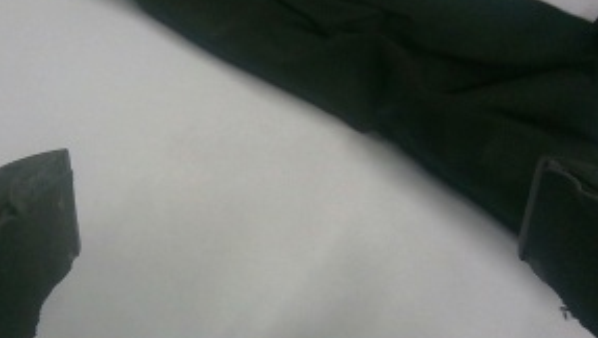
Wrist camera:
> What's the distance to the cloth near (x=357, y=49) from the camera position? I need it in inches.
8.9
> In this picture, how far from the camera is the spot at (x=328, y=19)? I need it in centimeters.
25.3
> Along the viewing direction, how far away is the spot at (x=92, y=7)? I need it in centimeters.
23.7
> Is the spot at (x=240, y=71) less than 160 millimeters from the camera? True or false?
false
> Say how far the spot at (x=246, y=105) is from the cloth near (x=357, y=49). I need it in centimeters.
6.2
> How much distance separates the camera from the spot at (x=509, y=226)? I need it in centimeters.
19.9
